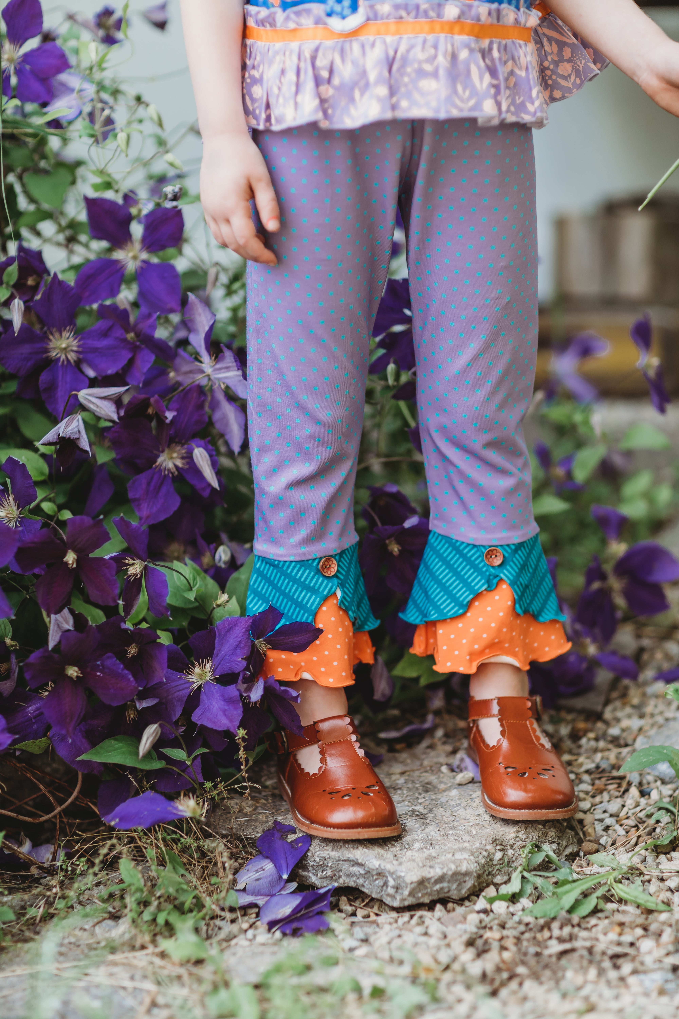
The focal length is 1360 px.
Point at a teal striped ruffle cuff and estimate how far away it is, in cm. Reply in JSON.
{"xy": [475, 576], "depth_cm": 94.8}
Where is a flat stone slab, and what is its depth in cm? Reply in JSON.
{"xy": [425, 838], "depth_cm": 90.6}
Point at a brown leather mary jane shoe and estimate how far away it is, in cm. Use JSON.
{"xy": [334, 785], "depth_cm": 91.4}
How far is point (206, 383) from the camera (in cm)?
102.5
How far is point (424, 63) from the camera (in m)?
0.839
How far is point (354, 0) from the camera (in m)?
0.842
